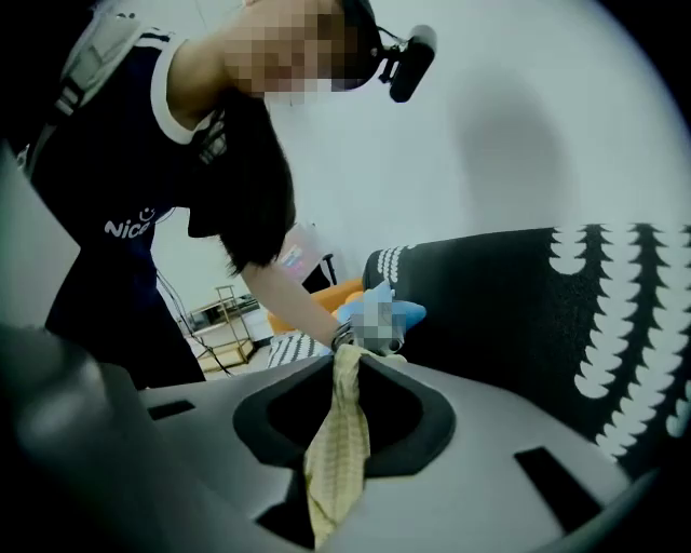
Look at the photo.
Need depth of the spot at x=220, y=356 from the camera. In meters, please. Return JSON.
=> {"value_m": 1.264}
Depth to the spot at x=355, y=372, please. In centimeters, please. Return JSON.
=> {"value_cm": 9.9}
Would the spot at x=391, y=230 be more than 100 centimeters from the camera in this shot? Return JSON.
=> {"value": false}
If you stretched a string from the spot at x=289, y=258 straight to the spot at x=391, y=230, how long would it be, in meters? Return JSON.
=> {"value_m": 0.749}
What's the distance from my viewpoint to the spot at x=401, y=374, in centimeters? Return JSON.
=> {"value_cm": 7.4}
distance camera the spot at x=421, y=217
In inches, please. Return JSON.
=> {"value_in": 16.9}
